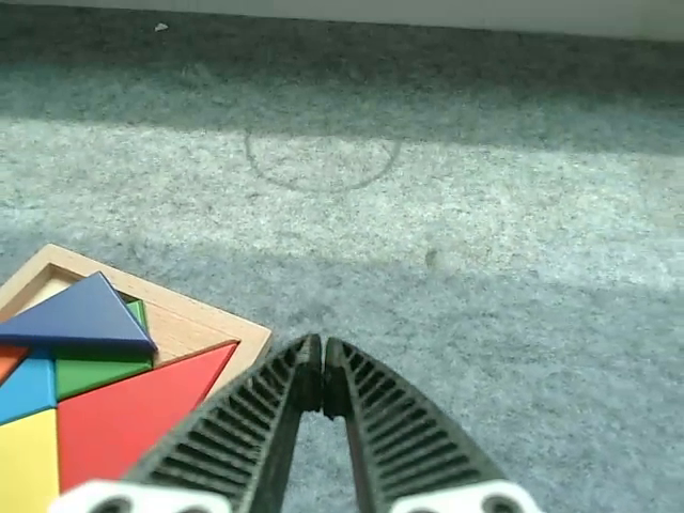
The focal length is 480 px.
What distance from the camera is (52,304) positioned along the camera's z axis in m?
0.195

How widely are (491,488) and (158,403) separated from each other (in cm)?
14.2

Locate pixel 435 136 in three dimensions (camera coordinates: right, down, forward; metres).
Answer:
(0.051, -0.076, 0.303)

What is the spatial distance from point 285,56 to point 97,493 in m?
0.344

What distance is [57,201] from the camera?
25.8 cm

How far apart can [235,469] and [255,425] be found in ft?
0.042

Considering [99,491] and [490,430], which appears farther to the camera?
[490,430]

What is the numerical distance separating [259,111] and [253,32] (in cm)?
10.7

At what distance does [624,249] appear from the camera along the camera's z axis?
247 millimetres

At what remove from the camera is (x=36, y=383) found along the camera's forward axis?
183 mm

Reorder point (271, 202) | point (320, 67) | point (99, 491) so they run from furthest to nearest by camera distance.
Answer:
point (320, 67)
point (271, 202)
point (99, 491)

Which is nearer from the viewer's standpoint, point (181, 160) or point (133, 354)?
point (133, 354)

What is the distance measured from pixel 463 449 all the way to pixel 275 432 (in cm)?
3.5

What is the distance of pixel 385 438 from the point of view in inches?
3.57

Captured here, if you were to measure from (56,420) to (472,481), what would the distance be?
6.31 inches

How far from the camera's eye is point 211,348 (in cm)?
19.4

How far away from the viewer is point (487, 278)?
0.232 meters

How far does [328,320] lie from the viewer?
0.705ft

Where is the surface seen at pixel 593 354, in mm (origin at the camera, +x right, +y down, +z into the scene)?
(103, 42, 208)

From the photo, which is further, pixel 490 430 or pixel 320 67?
pixel 320 67

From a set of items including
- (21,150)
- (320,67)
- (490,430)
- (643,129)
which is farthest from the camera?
(320,67)

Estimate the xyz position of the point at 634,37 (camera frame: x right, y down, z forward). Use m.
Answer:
(0.226, -0.177, 0.390)

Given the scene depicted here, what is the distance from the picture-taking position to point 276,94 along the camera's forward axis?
0.328m
